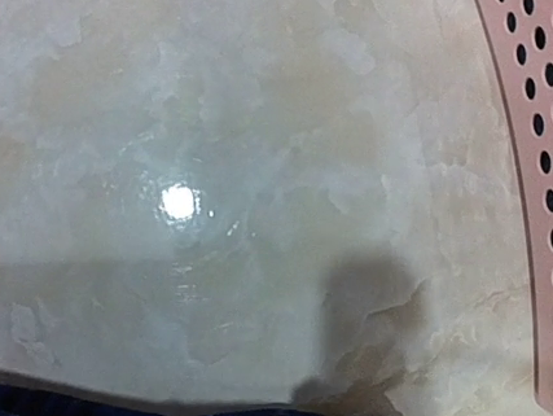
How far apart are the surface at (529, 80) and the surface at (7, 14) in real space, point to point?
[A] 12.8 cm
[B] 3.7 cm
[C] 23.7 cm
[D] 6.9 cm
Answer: C
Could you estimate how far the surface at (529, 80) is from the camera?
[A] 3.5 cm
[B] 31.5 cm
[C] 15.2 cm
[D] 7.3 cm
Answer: C
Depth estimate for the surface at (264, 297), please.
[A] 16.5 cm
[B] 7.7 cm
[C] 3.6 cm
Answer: A
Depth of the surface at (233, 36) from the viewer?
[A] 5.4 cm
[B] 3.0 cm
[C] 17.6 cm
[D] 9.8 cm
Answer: C
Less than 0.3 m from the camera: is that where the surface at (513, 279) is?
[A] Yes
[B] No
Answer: A
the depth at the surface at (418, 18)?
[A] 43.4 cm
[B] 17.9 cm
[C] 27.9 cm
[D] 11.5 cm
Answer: B
